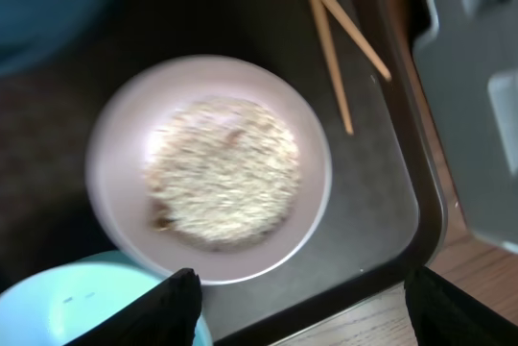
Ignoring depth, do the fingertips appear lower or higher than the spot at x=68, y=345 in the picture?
higher
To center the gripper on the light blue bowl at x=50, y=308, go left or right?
left
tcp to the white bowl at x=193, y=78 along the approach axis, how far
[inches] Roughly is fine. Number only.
4
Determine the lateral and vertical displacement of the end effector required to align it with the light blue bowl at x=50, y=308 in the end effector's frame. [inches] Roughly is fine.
6 to the left; 4 down
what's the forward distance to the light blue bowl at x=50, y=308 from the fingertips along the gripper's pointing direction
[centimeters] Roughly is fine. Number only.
7
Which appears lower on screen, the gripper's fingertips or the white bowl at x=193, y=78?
the gripper's fingertips
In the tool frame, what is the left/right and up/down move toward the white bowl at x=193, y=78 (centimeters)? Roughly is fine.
5 to the left; 5 up
